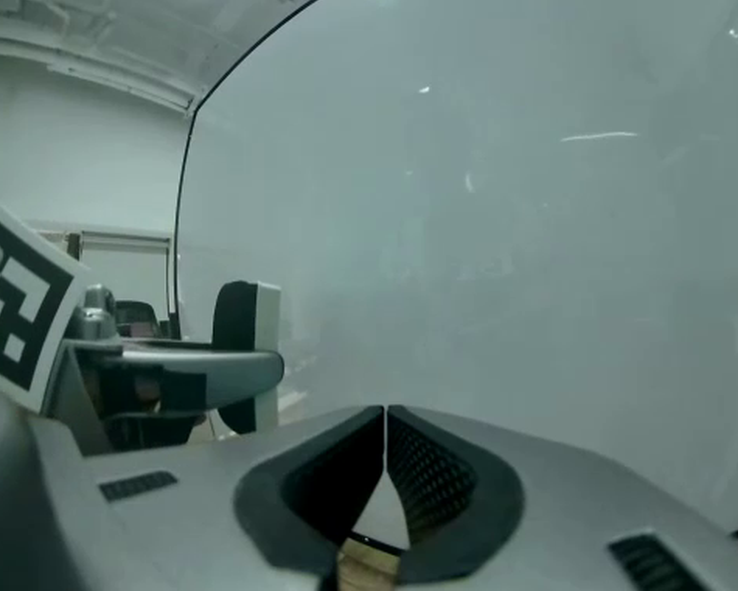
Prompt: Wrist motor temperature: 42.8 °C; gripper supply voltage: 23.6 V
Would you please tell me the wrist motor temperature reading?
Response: 42.8 °C

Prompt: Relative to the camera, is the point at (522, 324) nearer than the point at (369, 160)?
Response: yes

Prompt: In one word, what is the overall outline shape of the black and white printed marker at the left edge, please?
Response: Square

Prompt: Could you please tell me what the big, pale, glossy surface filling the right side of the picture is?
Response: It is a whiteboard.

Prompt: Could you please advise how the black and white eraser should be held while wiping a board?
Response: Firmly, felt side against the board

